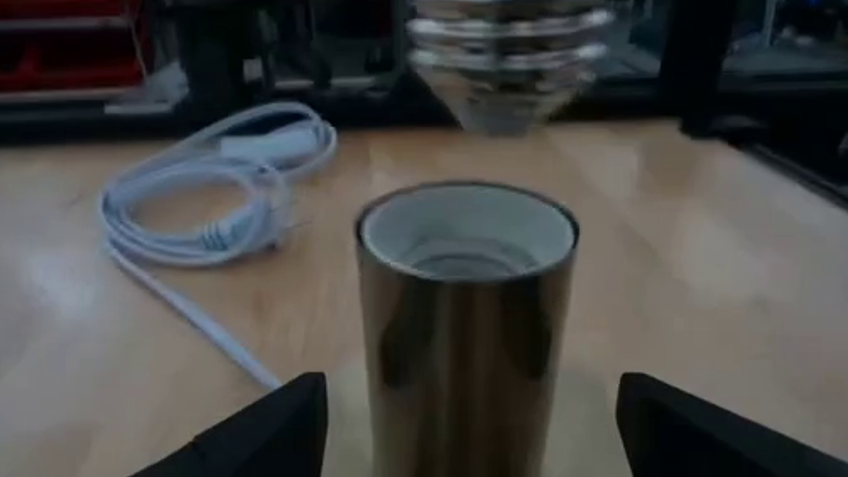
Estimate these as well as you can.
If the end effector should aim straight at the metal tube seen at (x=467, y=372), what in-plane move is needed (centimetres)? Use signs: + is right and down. [-0.1, -0.6]
